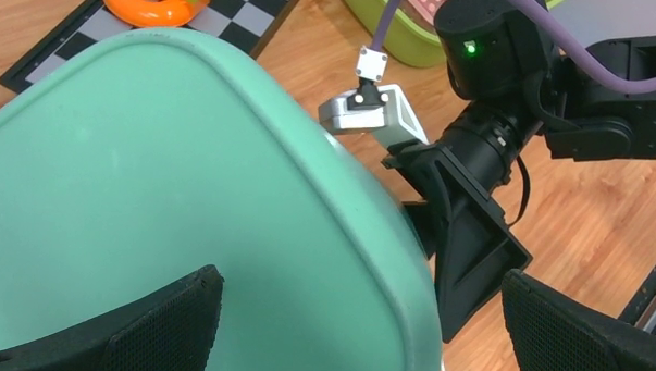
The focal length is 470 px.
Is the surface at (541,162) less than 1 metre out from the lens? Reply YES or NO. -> YES
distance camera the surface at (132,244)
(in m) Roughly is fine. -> 0.16 metres
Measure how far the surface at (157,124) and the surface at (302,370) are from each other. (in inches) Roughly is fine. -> 4 inches
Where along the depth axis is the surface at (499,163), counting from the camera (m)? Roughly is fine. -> 0.34 metres
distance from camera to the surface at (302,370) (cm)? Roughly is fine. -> 14 centimetres
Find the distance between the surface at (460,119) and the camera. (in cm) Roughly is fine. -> 36 centimetres
